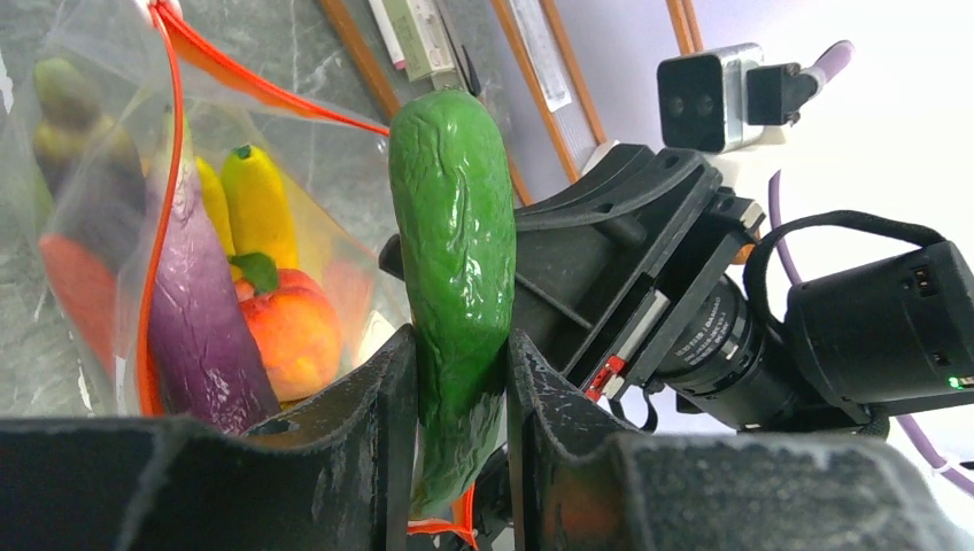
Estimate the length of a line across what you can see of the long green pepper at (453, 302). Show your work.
Actual size: about 2.6 cm
Opposite edges: (410, 305), (513, 299)
Size in pixels = sqrt((513 - 410)^2 + (305 - 299)^2) = 103 px
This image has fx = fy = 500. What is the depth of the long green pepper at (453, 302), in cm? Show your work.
Distance = focal length * actual size / size in pixels = 500 * 2.6 / 103 = 12.6 cm
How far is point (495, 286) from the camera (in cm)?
12.4
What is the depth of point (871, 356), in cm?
19.1
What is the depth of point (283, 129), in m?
0.421
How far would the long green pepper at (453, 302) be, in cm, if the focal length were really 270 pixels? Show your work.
Distance = focal length * actual size / size in pixels = 270 * 2.6 / 103 = 6.8 cm
